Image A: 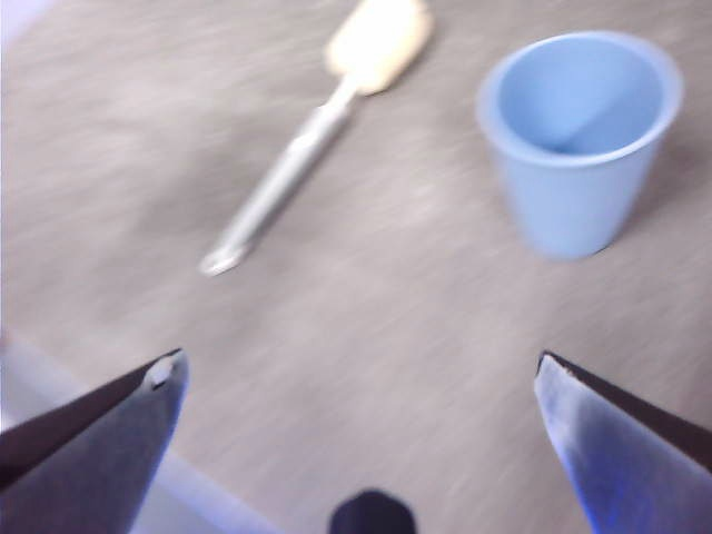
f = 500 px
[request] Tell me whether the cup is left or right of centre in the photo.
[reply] Right.
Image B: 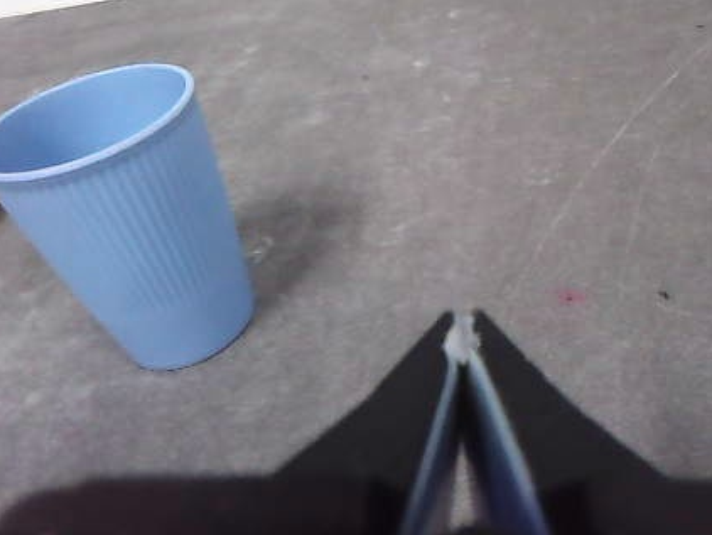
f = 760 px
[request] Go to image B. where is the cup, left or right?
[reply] Left.
